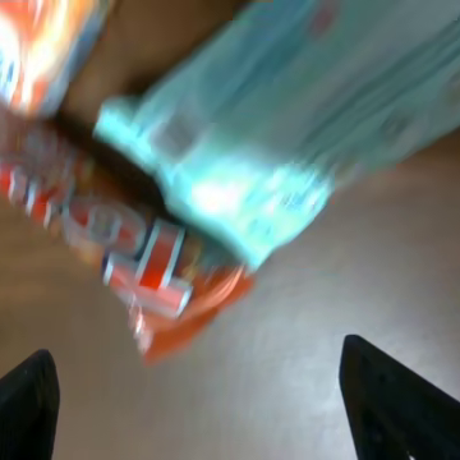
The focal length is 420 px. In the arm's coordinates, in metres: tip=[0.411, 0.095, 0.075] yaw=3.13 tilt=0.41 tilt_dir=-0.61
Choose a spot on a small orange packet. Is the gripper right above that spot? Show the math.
Small orange packet: at (170, 272)
Spot straight below the gripper: (256, 277)
Offset right in the picture ≈ -0.027 m
Offset up in the picture ≈ 0.007 m
Picture right, in the arm's axes = (cos(yaw), sin(yaw)) = (cos(3.13), sin(3.13)) = (-1.000, 0.012)
Picture up, in the arm's axes = (-sin(yaw), cos(yaw)) = (-0.012, -1.000)
Move = offset right × picture right + offset up × picture up = -0.027 × (-1.000, 0.012) + 0.007 × (-0.012, -1.000) = (0.027, -0.007) m
Goal = tip + move = (0.411, 0.095) + (0.027, -0.007) = (0.438, 0.088) m
Distance to move = √(0.027² + (-0.007)²) = 0.028 m
Lined up (within 0.02 m)? 0.028 ≥ 0.02, so no
